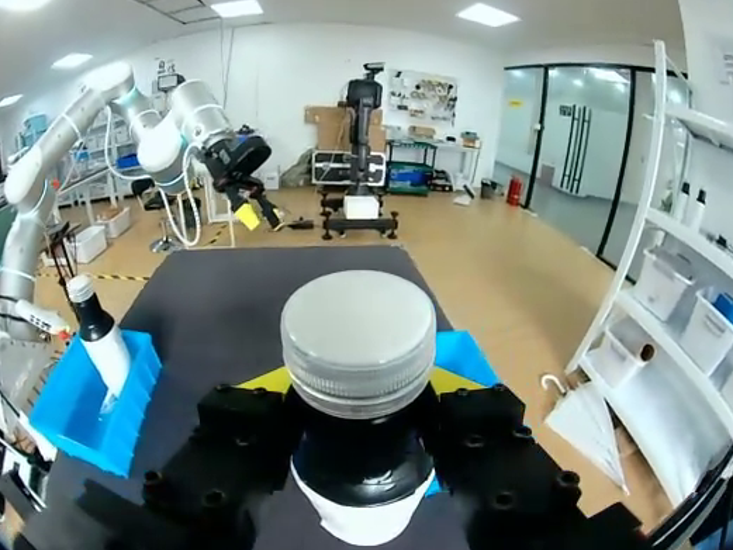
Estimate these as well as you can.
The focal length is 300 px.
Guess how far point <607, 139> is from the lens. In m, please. 2.299 m
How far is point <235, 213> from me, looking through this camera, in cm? 42.8 cm
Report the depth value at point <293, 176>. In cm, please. 392.7 cm
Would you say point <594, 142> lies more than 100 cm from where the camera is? Yes
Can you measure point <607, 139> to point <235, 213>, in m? 3.772 m
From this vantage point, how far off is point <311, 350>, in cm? 7.7 cm
